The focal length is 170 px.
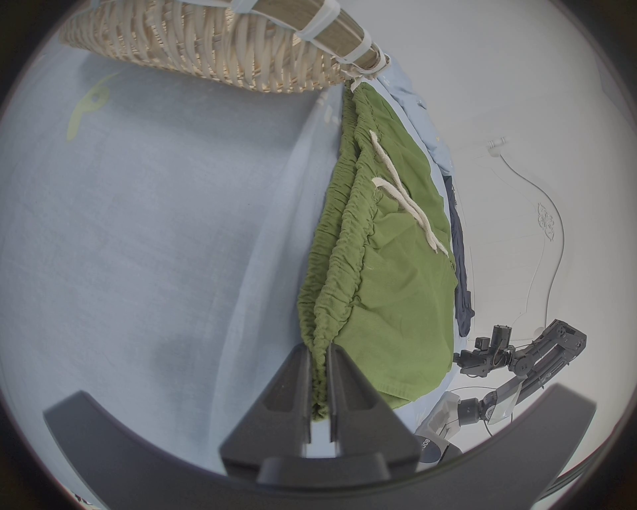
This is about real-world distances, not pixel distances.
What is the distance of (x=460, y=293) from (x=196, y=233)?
766 millimetres

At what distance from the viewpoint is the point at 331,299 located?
9.1cm

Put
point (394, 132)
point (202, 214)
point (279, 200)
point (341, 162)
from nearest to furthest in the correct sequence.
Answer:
point (202, 214)
point (279, 200)
point (341, 162)
point (394, 132)

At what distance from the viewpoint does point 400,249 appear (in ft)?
0.459

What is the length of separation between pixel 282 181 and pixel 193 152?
51mm

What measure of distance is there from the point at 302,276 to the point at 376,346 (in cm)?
7.3

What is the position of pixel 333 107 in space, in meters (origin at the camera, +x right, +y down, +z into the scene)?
(0.017, -0.156, 0.147)

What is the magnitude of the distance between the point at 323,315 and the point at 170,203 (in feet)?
0.295

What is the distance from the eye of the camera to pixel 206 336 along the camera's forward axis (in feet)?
0.202

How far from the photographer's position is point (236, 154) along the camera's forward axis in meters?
0.081

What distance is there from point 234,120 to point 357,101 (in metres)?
0.158

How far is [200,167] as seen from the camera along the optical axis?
0.226 feet

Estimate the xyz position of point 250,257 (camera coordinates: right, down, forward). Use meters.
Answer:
(-0.032, 0.001, 0.080)

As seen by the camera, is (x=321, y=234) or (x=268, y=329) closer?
(x=268, y=329)

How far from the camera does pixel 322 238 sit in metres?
0.105

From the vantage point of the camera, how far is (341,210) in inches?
4.49

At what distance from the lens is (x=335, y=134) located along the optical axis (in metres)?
0.141

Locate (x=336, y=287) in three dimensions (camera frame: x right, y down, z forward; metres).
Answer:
(0.011, 0.018, 0.094)

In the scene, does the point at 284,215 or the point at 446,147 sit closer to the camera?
the point at 284,215

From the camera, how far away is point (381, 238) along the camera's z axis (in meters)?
0.127

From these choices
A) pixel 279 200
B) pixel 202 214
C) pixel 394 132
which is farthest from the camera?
pixel 394 132

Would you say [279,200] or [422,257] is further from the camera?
[422,257]

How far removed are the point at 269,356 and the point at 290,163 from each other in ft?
0.370
